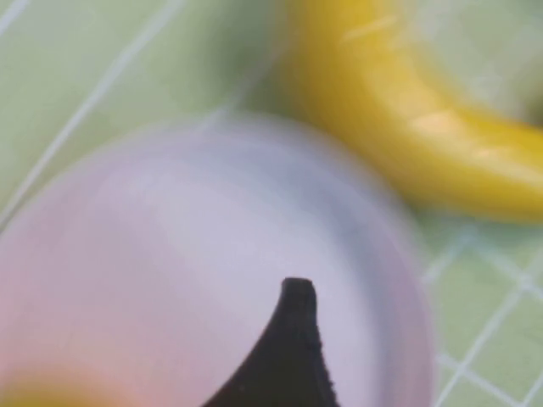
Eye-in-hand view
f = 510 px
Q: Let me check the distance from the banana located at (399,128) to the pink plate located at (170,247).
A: About 100 millimetres.
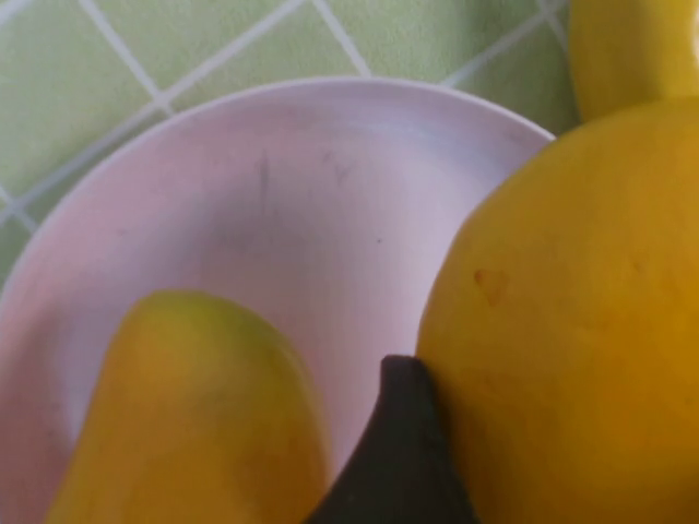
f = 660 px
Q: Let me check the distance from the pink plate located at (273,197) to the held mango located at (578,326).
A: About 114 millimetres.
